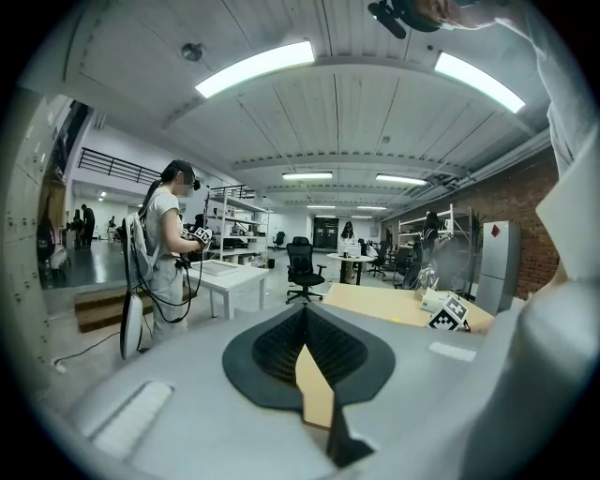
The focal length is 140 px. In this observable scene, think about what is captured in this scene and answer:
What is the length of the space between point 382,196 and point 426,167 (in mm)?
2289

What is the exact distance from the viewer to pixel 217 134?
2.058 meters

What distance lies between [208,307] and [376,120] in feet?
12.194

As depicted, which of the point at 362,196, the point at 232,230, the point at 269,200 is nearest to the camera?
the point at 232,230

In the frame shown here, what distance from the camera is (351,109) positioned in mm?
1488

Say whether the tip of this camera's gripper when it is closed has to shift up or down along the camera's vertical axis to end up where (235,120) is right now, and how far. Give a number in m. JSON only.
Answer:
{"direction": "up", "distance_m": 1.914}

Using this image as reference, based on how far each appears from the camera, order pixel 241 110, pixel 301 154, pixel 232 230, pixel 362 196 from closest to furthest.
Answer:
pixel 241 110 → pixel 301 154 → pixel 232 230 → pixel 362 196

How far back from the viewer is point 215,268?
3.827 ft

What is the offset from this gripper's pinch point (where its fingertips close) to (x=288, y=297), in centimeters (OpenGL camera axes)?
(-25.0, -108.2, -235.6)

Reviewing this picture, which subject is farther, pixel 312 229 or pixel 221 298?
pixel 312 229

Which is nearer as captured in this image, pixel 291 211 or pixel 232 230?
pixel 232 230

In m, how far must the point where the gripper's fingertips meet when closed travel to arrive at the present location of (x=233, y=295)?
0.980

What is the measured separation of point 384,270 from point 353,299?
4262 mm

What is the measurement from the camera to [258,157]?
295.6 centimetres

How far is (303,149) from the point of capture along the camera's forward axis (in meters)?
2.631

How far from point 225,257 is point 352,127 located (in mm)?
3556

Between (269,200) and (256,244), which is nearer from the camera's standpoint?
(256,244)

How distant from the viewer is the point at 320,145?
246.2 cm

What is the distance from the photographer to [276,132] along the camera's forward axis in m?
2.126

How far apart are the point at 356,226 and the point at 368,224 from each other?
476 millimetres

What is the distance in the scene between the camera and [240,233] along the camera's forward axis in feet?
11.398

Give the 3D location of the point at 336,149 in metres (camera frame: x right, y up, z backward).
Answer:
(0.689, 1.728, -2.517)

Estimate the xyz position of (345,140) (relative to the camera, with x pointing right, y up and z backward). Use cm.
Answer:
(79.3, 173.3, -220.2)

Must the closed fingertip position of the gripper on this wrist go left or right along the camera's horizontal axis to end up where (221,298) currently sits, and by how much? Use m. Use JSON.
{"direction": "left", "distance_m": 1.344}

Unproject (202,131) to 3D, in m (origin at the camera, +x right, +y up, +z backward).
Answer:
(-1.809, 1.904, -1.901)

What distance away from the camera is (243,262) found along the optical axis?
3466 mm

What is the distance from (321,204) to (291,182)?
4.584 ft
